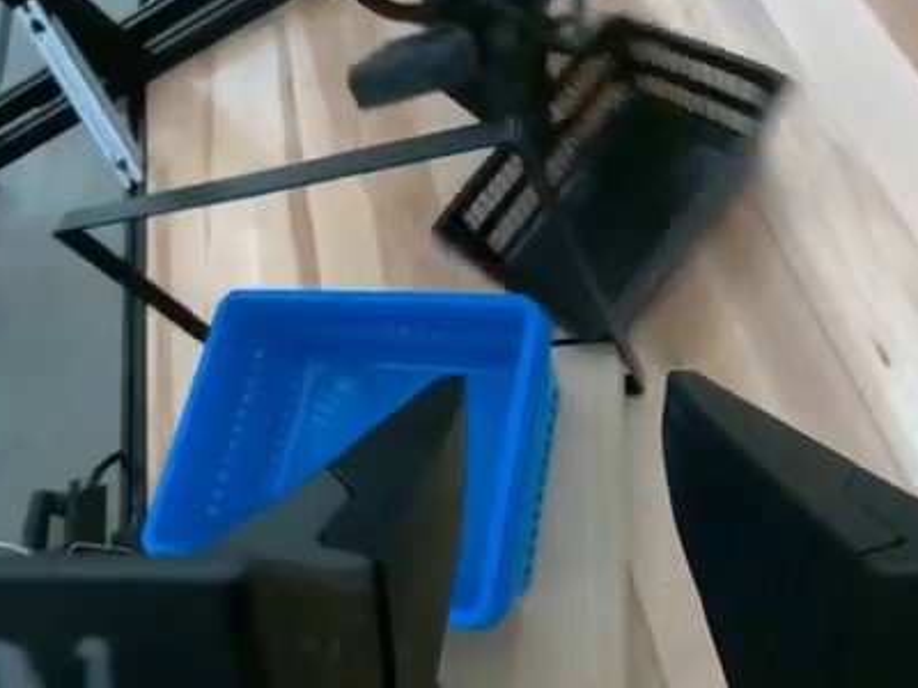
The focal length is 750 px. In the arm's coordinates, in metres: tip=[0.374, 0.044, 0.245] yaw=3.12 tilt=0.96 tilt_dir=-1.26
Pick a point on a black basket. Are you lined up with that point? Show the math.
Black basket: at (662, 102)
Where the gripper would land if lowered vertically: (770, 601)
Error right in the picture ~ -0.010 m
Error up in the picture ~ 0.263 m
Picture right, in the arm's axes = (cos(yaw), sin(yaw)) = (cos(3.12), sin(3.12)) = (-1.000, 0.022)
Picture up, in the arm's axes = (-sin(yaw), cos(yaw)) = (-0.022, -1.000)
Move = error right * picture right + error up * picture up = -0.010 * (-1.000, 0.022) + 0.263 * (-0.022, -1.000) = (0.004, -0.263) m
Target = tip + move = (0.374, 0.044) + (0.004, -0.263) = (0.378, -0.219) m
Length of the move = sqrt(0.004**2 + (-0.263)**2) = 0.263 m
Lined up (within 0.02 m)? 0.263 >= 0.02, so no
